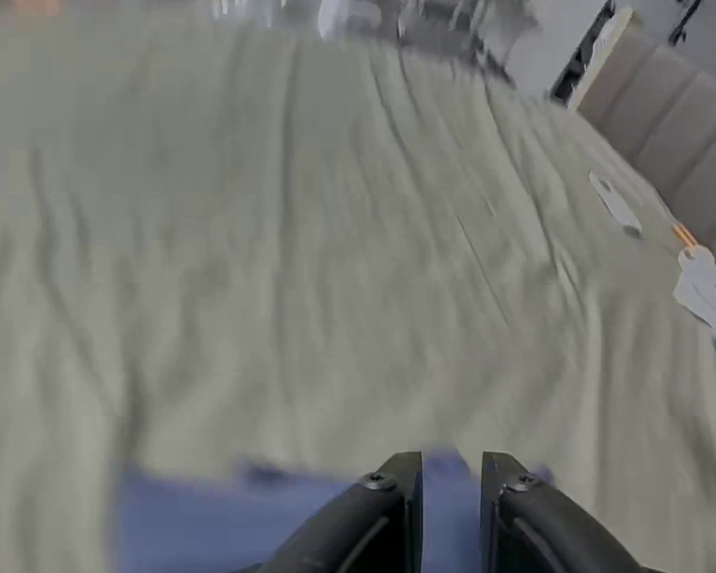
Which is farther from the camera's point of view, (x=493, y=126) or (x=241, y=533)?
(x=493, y=126)

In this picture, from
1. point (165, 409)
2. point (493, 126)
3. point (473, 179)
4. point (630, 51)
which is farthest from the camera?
point (630, 51)

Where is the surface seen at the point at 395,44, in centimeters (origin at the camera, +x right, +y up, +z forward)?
(20.4, 191.1, 276.3)

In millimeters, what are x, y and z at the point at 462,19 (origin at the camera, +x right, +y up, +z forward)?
(1129, 3373, 4121)

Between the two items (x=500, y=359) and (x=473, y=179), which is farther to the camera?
(x=473, y=179)

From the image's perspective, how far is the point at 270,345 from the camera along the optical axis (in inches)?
11.22

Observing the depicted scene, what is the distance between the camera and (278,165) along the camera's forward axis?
0.429 meters

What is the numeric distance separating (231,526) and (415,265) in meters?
0.276

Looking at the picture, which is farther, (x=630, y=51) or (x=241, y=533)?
(x=630, y=51)

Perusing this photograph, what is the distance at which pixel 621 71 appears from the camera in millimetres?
836

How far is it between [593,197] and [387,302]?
52.8cm

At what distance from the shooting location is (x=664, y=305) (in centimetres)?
46.0

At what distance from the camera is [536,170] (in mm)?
625

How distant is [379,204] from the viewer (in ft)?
1.411

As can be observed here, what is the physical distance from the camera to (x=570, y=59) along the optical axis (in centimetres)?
213.0

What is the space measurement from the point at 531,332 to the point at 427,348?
4.77 inches

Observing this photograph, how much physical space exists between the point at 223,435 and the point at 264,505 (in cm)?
5.1

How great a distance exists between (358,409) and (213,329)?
0.119m

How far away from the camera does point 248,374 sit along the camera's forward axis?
0.265 metres

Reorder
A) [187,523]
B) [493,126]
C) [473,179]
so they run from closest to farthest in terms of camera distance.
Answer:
[187,523], [473,179], [493,126]

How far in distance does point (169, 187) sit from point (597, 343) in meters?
0.471

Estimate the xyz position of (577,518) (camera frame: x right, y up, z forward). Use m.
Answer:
(0.042, -0.049, 0.064)

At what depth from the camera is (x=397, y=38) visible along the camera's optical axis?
296.9 cm
